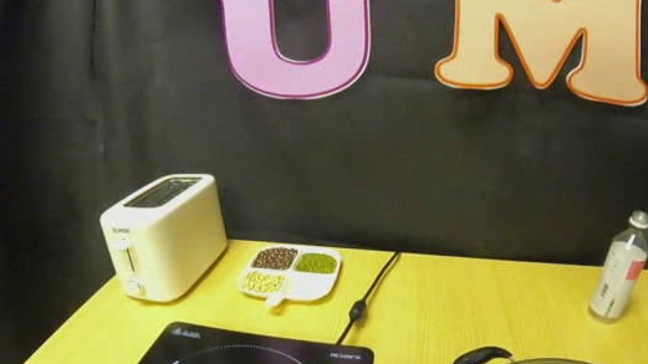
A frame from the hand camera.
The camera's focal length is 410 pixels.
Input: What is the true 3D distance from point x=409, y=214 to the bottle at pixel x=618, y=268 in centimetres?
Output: 36.7 centimetres
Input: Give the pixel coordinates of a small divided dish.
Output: x=291, y=272
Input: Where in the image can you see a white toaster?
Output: x=162, y=235
